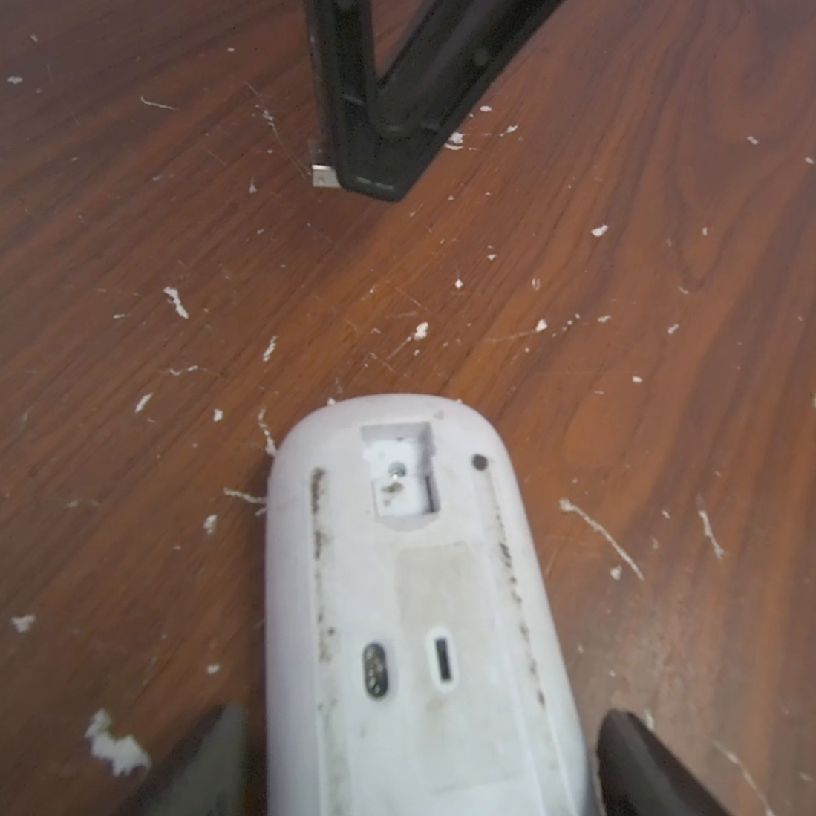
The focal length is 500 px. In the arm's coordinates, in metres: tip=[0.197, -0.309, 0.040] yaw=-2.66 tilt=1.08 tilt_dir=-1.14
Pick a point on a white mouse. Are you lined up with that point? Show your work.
White mouse: pixel (414, 609)
Spot straight below the gripper: (418, 714)
Error right in the image ≈ -0.002 m
Error up in the image ≈ 0.015 m
Image right, in the arm's axes = (cos(yaw), sin(yaw)) = (cos(-2.66), sin(-2.66)) = (-0.886, -0.463)
Image up, in the arm's axes = (-sin(yaw), cos(yaw)) = (0.463, -0.886)
Move = error right × image right + error up × image up = -0.002 × (-0.886, -0.463) + 0.015 × (0.463, -0.886) = (0.009, -0.012) m
Target = tip + move = (0.197, -0.309) + (0.009, -0.012) = (0.206, -0.321) m
Length of the move = √(0.009² + (-0.012)²) = 0.015 m
Lined up (within 0.02 m)? 0.015 < 0.02, so yes
